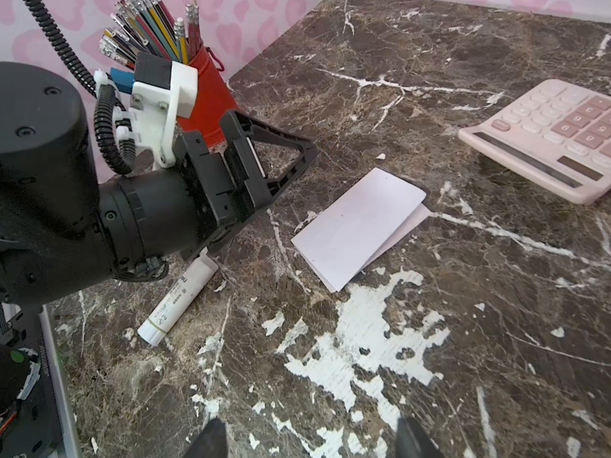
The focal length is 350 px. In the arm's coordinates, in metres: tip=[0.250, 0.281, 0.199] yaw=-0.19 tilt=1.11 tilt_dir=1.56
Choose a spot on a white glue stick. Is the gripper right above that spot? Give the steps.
White glue stick: pixel (199, 272)
Going straight down, the gripper lands at: (398, 444)
Gap right in the image ≈ -0.187 m
Gap up in the image ≈ 0.149 m
Image right, in the arm's axes = (cos(yaw), sin(yaw)) = (cos(-0.19), sin(-0.19)) = (0.982, -0.189)
Image up, in the arm's axes = (-sin(yaw), cos(yaw)) = (0.189, 0.982)
Move = gap right × image right + gap up × image up = -0.187 × (0.982, -0.189) + 0.149 × (0.189, 0.982) = (-0.155, 0.182) m
New position = tip + move = (0.250, 0.281) + (-0.155, 0.182) = (0.095, 0.463) m
Distance to move = √((-0.155)² + 0.182²) = 0.239 m
Lined up (within 0.02 m)? 0.239 ≥ 0.02, so no
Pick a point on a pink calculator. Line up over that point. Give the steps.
Pink calculator: pixel (574, 137)
Going straight down, the gripper lands at: (398, 444)
Gap right in the image ≈ 0.191 m
Gap up in the image ≈ 0.215 m
Image right, in the arm's axes = (cos(yaw), sin(yaw)) = (cos(-0.19), sin(-0.19)) = (0.982, -0.189)
Image up, in the arm's axes = (-sin(yaw), cos(yaw)) = (0.189, 0.982)
Move = gap right × image right + gap up × image up = 0.191 × (0.982, -0.189) + 0.215 × (0.189, 0.982) = (0.228, 0.175) m
New position = tip + move = (0.250, 0.281) + (0.228, 0.175) = (0.478, 0.456) m
Distance to move = √(0.228² + 0.175²) = 0.287 m
Lined up already (within 0.02 m)? 0.287 ≥ 0.02, so no
